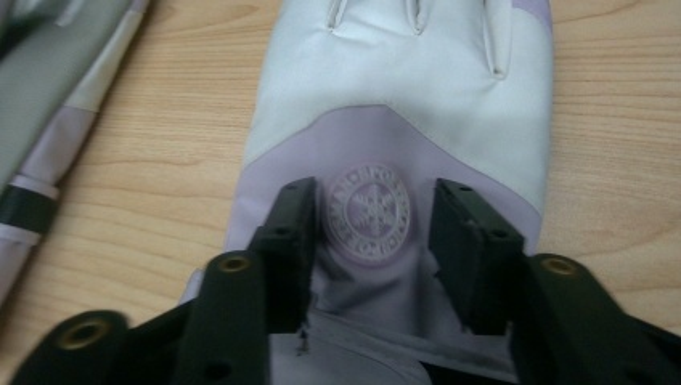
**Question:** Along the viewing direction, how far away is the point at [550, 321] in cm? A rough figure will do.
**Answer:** 5 centimeters

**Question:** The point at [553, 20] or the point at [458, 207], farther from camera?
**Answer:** the point at [553, 20]

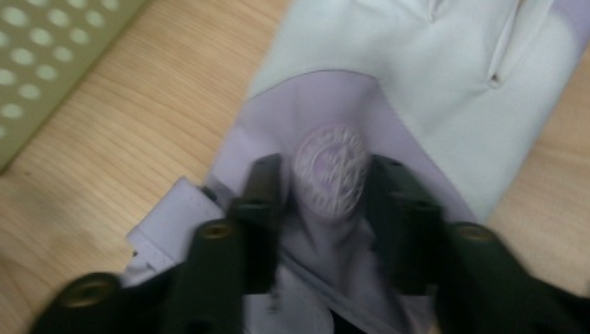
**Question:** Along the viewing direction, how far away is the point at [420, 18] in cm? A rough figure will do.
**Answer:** 11 centimeters

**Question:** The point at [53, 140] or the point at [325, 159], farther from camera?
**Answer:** the point at [53, 140]

